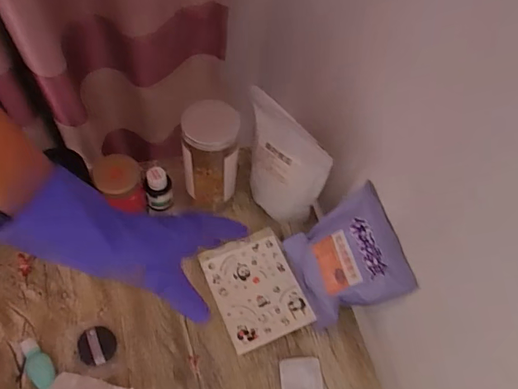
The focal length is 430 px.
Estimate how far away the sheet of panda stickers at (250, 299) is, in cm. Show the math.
Opposite edges: (234, 242), (277, 340)
True size ≈ 16.5 cm
Apparent size = sqrt((277 - 234)^2 + (340 - 242)^2) = 107 px
Depth = focal length * true size / apparent size = 430 * 16.5 / 107 = 66.3 cm
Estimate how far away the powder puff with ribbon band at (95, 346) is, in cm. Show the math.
Opposite edges: (97, 325), (97, 367)
True size ≈ 5.8 cm
Apparent size = 367 - 325 = 42 px
Depth = focal length * true size / apparent size = 430 * 5.8 / 42 = 59.4 cm
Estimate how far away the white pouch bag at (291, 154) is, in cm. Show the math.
Opposite edges: (276, 102), (275, 221)
True size ≈ 18.1 cm
Apparent size = sqrt((276 - 275)^2 + (221 - 102)^2) = 119 px
Depth = focal length * true size / apparent size = 430 * 18.1 / 119 = 65.4 cm
